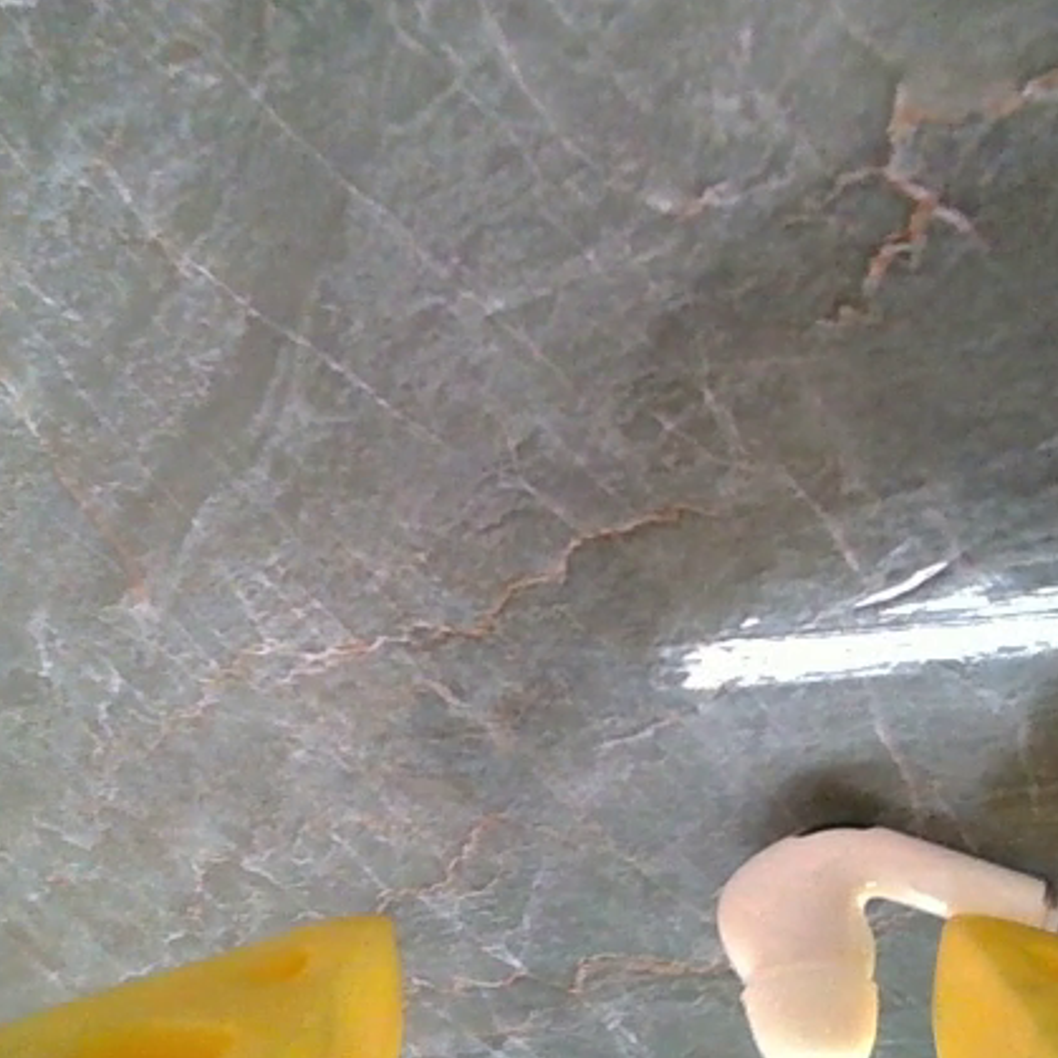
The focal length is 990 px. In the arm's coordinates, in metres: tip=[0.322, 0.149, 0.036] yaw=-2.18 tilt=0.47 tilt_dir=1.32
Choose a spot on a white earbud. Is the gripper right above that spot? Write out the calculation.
White earbud: pixel (791, 920)
Where the gripper would land: (728, 848)
Gap right in the image ~ 0.009 m
Gap up in the image ~ 0.000 m
Image right, in the arm's axes = (cos(yaw), sin(yaw)) = (cos(-2.18), sin(-2.18)) = (-0.572, -0.820)
Image up, in the arm's axes = (-sin(yaw), cos(yaw)) = (0.820, -0.572)
Move = gap right * image right + gap up * image up = 0.009 * (-0.572, -0.820) + 0.000 * (0.820, -0.572) = (-0.005, -0.007) m
Target = tip + move = (0.322, 0.149) + (-0.005, -0.007) = (0.317, 0.142) m
Distance to move = sqrt((-0.005)**2 + (-0.007)**2) = 0.009 m
Lined up (within 0.02 m)? 0.009 < 0.02, so yes
